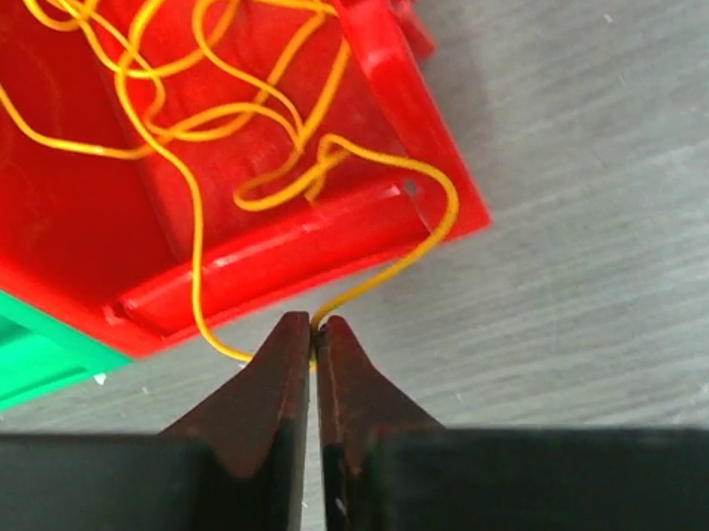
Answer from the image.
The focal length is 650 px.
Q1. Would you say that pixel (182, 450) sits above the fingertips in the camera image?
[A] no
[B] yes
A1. [A]

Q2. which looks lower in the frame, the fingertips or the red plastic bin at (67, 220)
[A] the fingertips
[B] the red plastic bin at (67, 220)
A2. [A]

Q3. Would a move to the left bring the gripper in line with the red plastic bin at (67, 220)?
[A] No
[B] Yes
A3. [B]

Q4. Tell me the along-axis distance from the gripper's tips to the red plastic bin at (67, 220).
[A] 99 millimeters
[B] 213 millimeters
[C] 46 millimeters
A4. [C]

